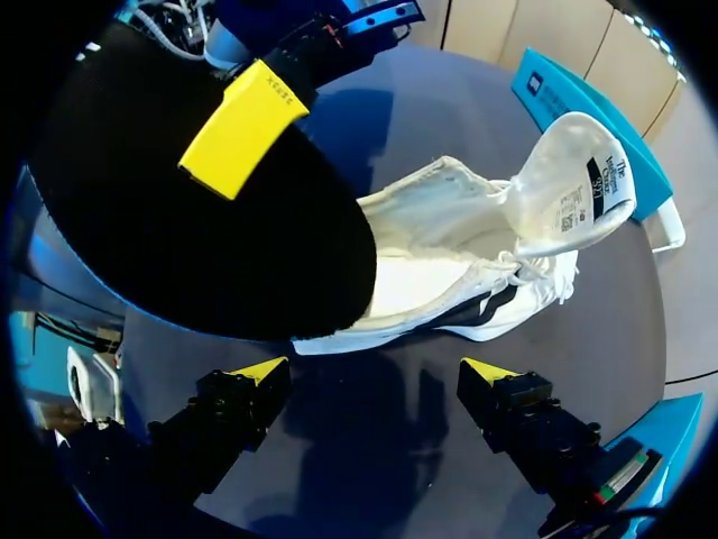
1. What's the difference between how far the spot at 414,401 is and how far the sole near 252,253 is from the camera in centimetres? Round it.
11
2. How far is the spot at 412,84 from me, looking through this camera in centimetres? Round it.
34
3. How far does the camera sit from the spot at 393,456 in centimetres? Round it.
16
